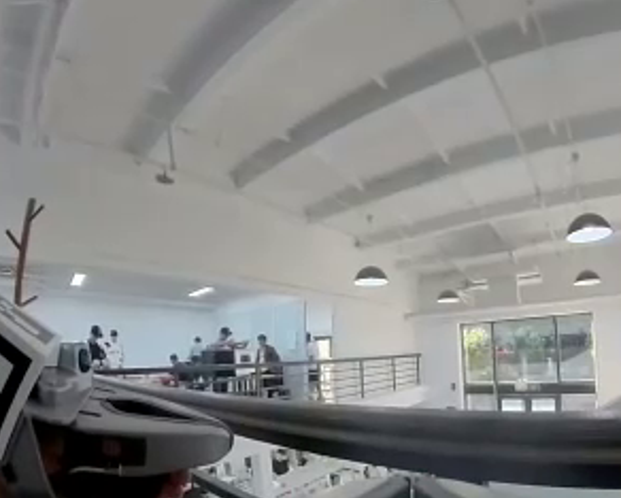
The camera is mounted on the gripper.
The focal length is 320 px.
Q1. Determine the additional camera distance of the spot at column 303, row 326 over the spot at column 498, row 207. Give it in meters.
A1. 0.83 m

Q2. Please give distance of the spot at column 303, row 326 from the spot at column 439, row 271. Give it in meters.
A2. 2.93 m

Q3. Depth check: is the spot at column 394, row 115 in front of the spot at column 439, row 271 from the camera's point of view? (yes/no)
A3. yes

